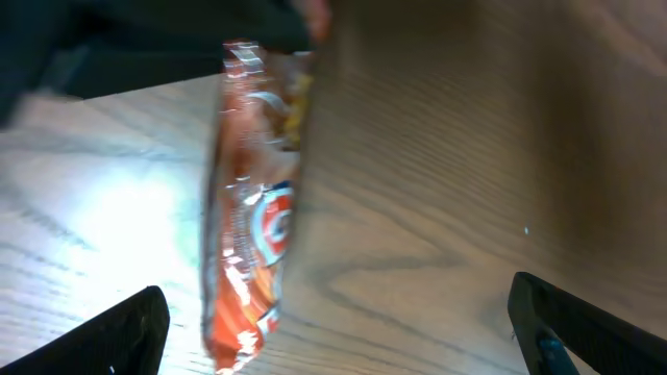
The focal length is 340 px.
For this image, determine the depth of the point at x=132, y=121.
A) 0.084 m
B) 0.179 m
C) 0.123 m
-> B) 0.179 m
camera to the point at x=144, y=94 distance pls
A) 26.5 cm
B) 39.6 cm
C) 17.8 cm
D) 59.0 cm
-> C) 17.8 cm
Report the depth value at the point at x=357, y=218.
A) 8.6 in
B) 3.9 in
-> A) 8.6 in
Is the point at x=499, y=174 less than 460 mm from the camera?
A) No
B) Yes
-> B) Yes
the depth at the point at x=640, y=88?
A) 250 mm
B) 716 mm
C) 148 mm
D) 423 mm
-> A) 250 mm
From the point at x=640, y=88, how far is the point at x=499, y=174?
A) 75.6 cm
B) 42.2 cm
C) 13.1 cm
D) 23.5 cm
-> C) 13.1 cm
